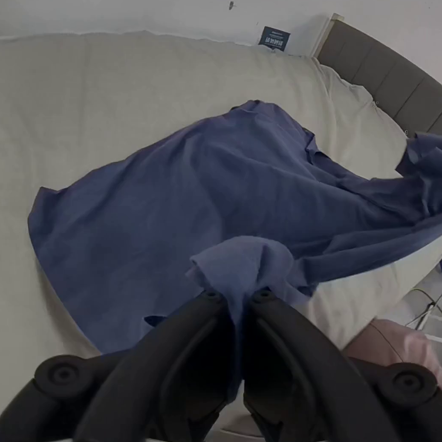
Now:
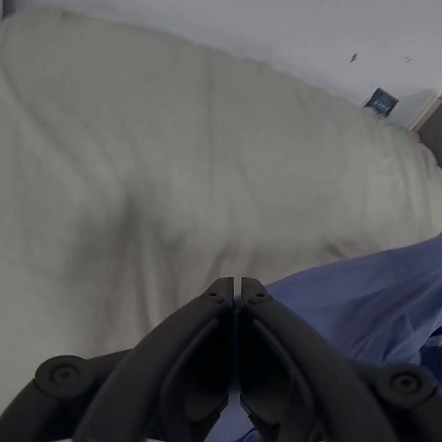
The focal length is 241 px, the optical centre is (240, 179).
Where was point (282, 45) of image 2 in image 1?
[160, 13]
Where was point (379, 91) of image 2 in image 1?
[267, 29]
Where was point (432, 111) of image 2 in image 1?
[327, 34]
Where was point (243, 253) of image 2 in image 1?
[111, 164]
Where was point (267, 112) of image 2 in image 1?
[140, 66]
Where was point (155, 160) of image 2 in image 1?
[41, 121]
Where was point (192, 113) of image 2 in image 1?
[71, 83]
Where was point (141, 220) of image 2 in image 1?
[31, 161]
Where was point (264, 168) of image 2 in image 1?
[132, 104]
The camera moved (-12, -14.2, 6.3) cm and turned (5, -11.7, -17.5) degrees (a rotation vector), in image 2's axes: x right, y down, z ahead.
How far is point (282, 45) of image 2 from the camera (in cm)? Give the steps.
Match in image 1: (160, 13)
Lens distortion: too large to triangulate
Depth ≈ 90.4 cm
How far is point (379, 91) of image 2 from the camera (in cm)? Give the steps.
Match in image 1: (267, 29)
Lens distortion: too large to triangulate
Depth ≈ 106.2 cm
